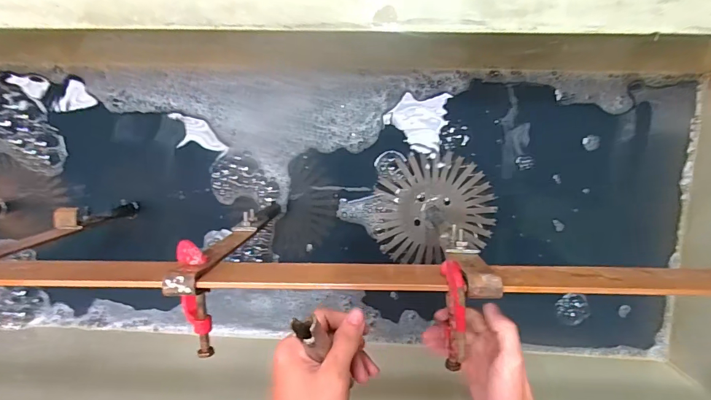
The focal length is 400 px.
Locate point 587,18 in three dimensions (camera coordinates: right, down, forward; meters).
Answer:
(0.247, -0.193, 0.428)

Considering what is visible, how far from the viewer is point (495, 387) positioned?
0.371 metres

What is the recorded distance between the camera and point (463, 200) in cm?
69.3

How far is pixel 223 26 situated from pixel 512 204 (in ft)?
1.694

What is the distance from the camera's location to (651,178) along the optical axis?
73.0 cm

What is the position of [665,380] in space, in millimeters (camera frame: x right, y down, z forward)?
(478, 278, 623)

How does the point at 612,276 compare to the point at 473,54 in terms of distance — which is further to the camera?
the point at 473,54

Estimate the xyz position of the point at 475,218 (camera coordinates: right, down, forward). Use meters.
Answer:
(0.207, 0.031, 0.698)

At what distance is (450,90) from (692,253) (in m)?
0.458

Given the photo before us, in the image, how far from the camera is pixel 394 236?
707 mm

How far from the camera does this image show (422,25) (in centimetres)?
44.2

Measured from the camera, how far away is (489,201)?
2.277ft

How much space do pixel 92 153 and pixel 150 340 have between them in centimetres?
37.1

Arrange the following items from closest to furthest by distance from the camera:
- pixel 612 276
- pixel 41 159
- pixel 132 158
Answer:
pixel 612 276, pixel 41 159, pixel 132 158

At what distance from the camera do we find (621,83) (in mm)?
640

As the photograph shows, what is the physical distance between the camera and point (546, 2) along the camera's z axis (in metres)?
0.429

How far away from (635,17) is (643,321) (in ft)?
1.753

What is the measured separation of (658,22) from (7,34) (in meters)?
0.947

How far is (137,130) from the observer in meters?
0.798

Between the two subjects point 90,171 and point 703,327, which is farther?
point 90,171

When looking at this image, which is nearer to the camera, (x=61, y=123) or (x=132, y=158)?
(x=61, y=123)

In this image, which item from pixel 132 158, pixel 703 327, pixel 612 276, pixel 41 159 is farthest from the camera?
pixel 132 158

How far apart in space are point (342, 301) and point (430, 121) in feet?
1.146
